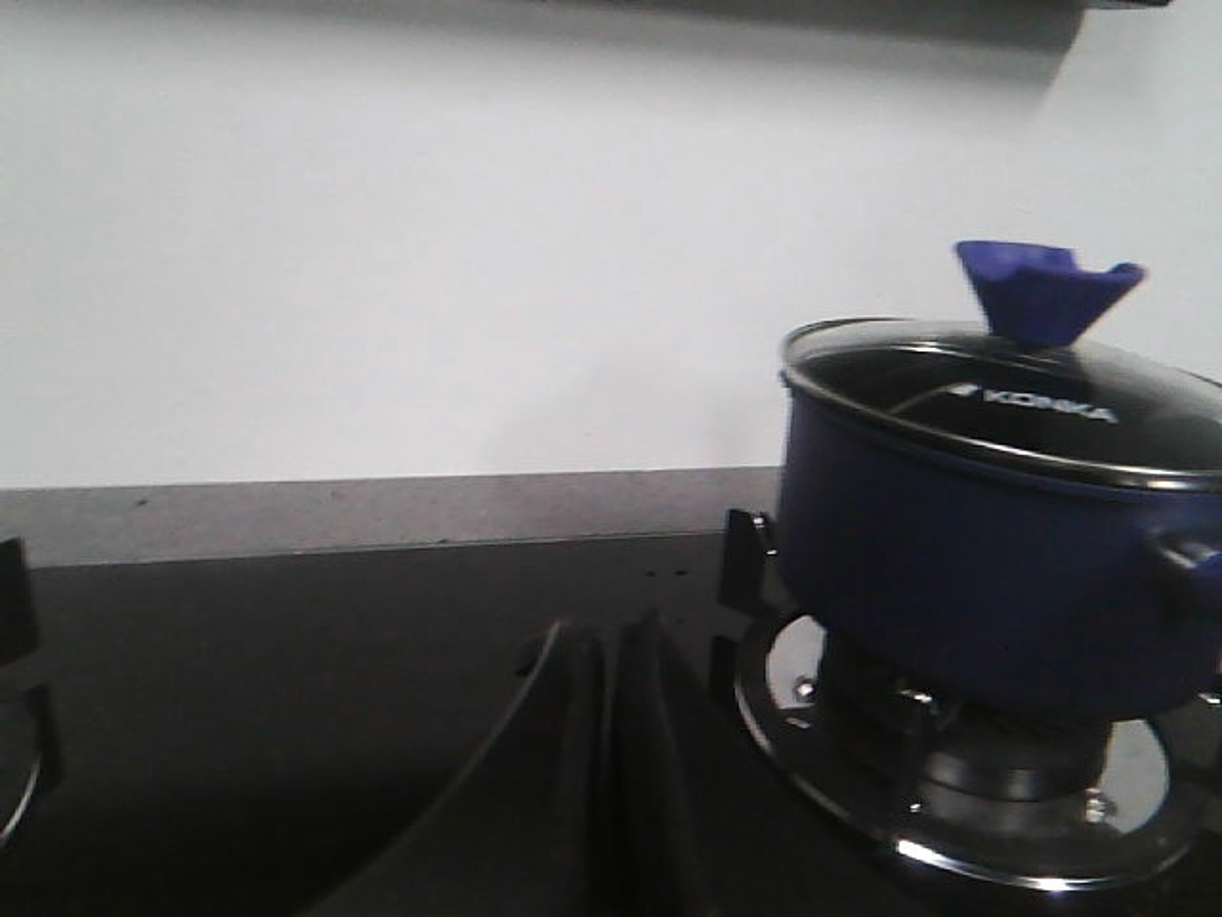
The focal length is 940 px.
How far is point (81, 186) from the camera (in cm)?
46.7
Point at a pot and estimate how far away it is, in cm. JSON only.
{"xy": [999, 507], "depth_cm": 27.0}
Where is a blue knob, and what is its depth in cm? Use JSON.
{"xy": [1037, 297], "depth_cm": 30.5}
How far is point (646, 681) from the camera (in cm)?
9.5
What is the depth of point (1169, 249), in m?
0.646
